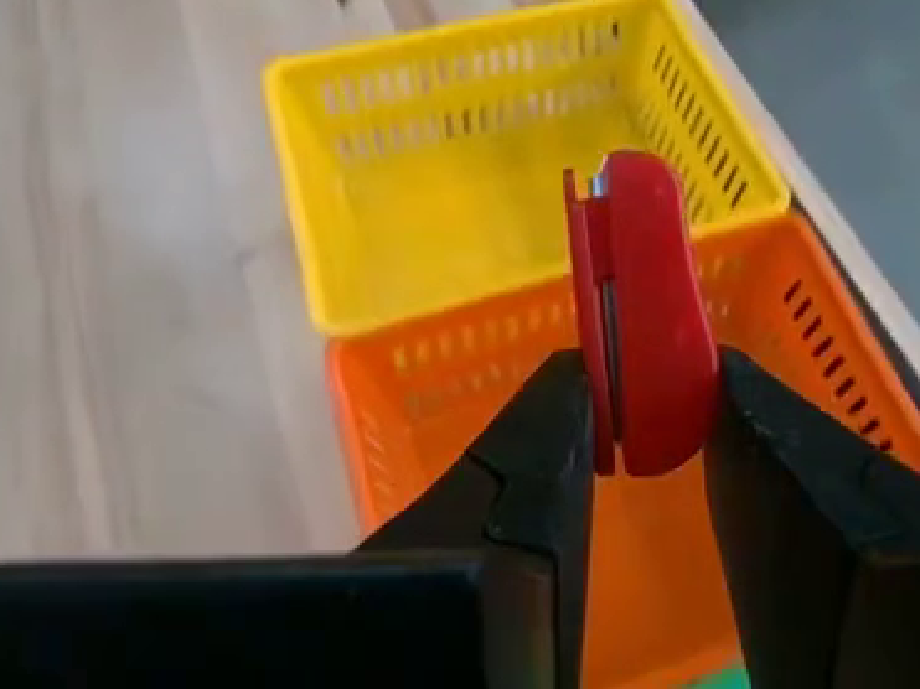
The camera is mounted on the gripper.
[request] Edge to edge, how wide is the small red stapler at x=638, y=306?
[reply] approx. 1.5 centimetres
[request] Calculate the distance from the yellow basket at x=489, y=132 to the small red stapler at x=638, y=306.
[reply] approx. 23.5 centimetres
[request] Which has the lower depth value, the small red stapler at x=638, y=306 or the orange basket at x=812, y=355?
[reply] the small red stapler
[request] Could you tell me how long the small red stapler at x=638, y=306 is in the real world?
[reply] approx. 3.9 centimetres
